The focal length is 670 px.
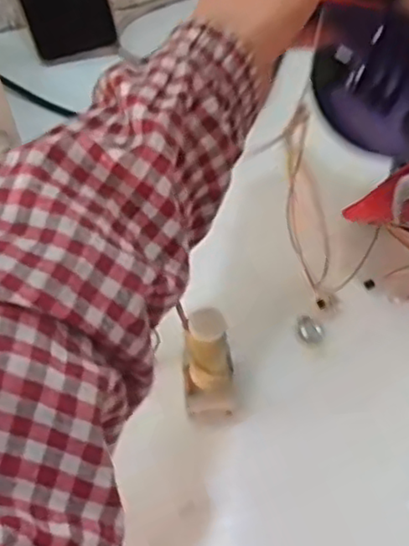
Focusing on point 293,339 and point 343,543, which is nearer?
point 343,543

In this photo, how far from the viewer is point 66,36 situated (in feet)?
1.991

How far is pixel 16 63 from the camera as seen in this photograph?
62.3 cm

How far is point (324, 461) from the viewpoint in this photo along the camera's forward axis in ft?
1.404

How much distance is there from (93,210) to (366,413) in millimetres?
276

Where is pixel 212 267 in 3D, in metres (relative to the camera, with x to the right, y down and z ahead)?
(0.006, -0.004, 0.483)

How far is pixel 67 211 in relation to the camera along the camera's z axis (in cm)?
22.8

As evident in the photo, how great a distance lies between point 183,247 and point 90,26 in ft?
1.376

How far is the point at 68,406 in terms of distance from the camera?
20.2 cm

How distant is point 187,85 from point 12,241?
0.318 ft

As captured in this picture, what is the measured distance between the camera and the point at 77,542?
196 millimetres

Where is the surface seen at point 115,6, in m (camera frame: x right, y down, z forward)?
(-0.086, -0.258, 0.653)

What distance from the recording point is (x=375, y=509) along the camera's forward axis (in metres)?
0.414

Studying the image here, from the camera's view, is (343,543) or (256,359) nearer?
(343,543)

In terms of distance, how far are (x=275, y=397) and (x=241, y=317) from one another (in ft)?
0.207

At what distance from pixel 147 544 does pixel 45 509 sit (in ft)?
0.717

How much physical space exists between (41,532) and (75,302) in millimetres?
69

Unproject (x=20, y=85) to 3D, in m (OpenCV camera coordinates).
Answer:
(-0.166, -0.170, 0.617)

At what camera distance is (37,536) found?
0.615 ft

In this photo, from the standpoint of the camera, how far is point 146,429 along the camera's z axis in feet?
1.407

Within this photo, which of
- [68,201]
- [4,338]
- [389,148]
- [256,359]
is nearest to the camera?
[4,338]

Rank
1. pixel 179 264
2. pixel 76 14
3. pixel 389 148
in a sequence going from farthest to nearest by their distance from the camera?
pixel 76 14
pixel 389 148
pixel 179 264

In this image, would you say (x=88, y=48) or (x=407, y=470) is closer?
(x=407, y=470)
